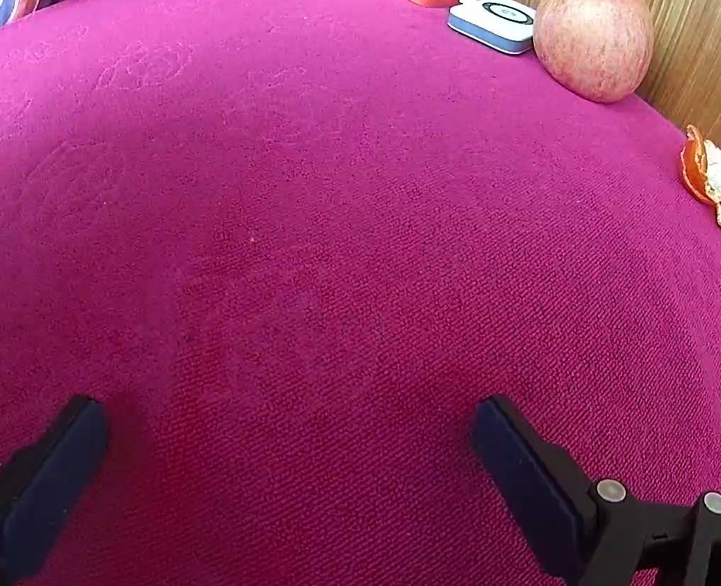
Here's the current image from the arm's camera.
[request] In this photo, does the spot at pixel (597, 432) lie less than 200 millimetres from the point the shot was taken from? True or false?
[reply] true
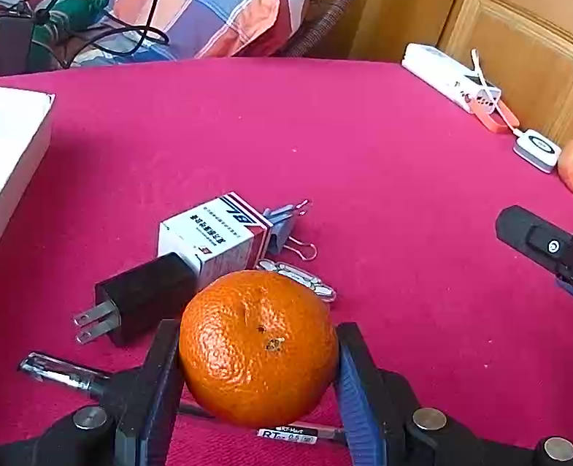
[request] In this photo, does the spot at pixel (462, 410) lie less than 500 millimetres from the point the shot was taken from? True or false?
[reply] true
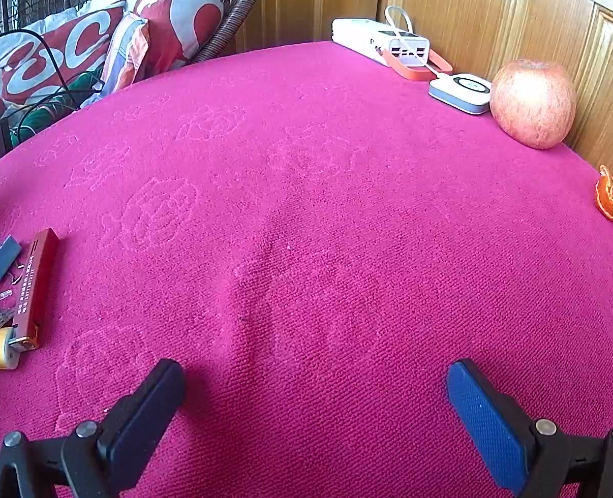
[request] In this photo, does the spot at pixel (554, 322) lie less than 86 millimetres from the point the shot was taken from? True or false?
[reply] false
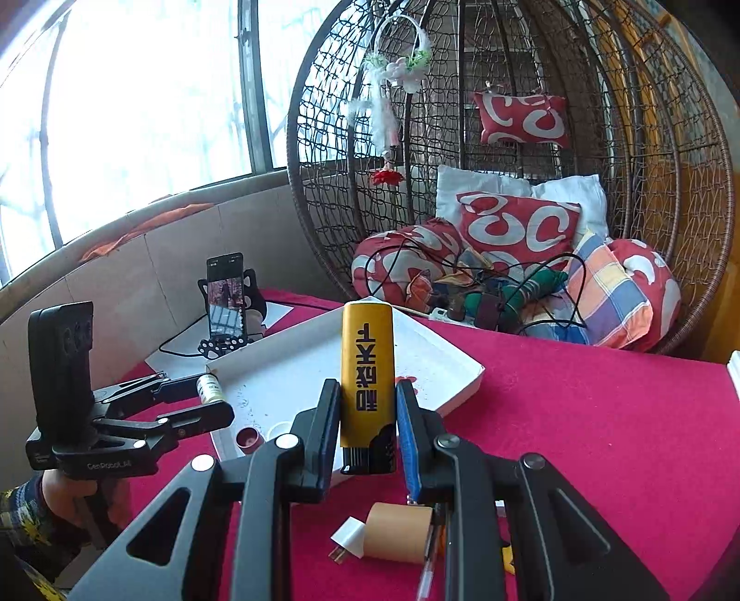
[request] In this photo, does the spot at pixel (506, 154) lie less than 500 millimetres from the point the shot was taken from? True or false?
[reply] false
